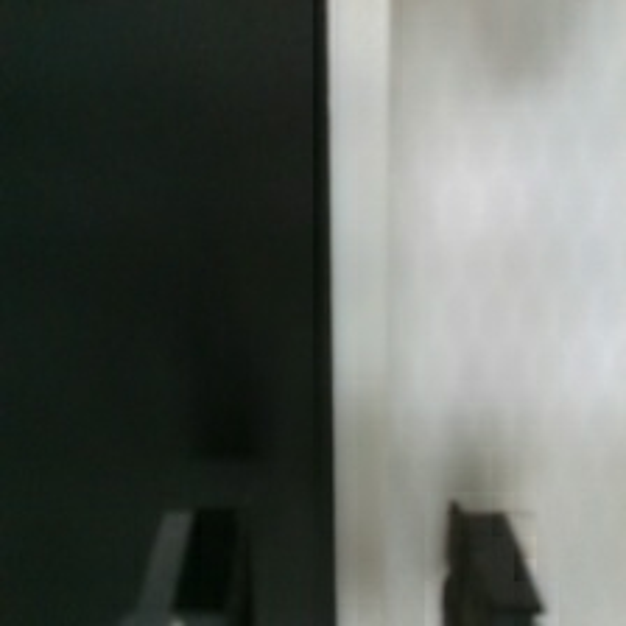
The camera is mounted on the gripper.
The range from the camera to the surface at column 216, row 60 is 0.076 metres.
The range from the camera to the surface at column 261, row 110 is 0.078 metres.
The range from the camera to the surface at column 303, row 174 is 0.079 metres.
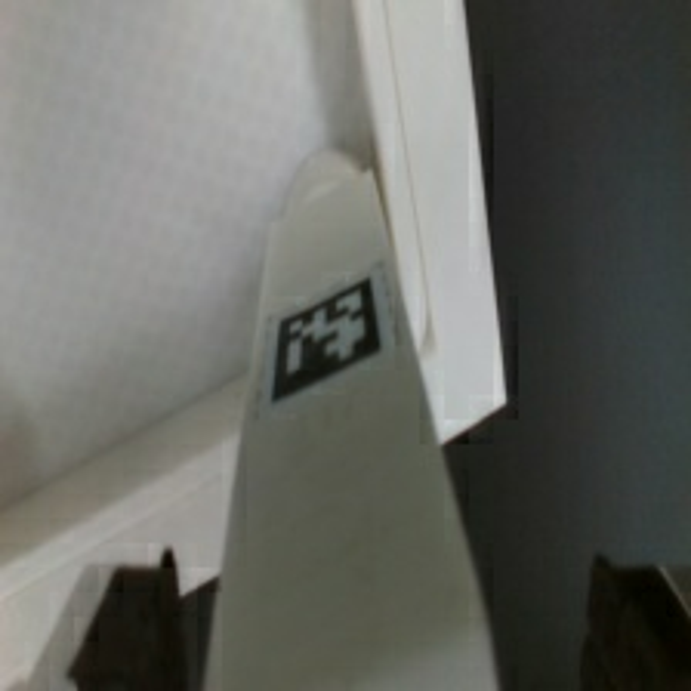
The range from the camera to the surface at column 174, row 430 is 0.176 metres.
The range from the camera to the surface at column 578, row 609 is 0.227 metres.
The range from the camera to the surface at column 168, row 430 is 0.177 metres.
